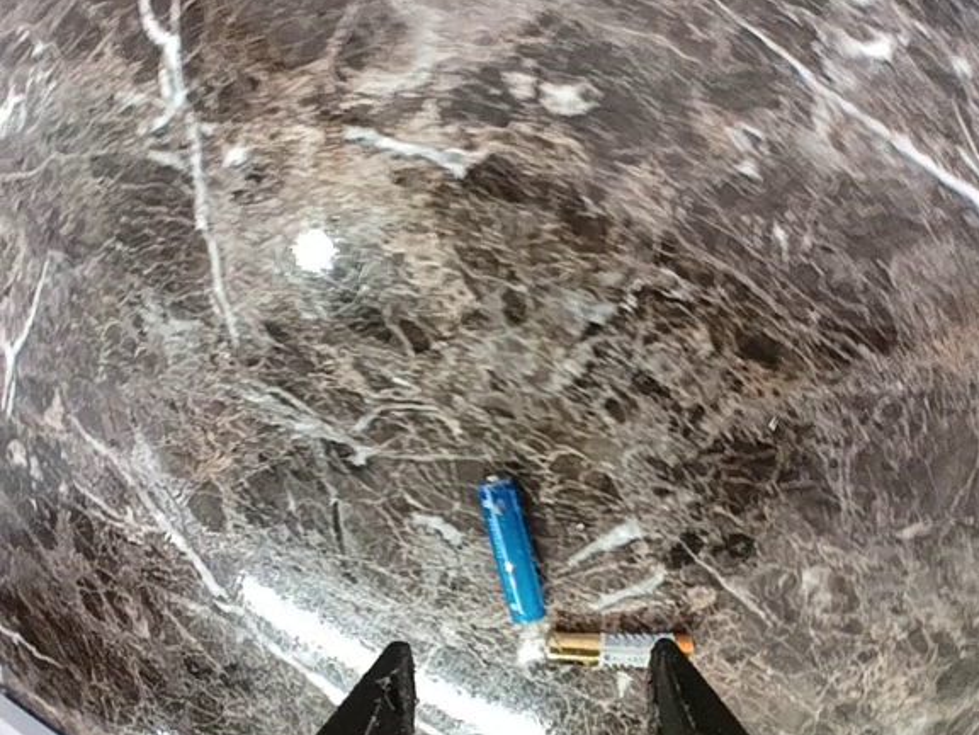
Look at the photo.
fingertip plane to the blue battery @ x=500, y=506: 6.1 cm
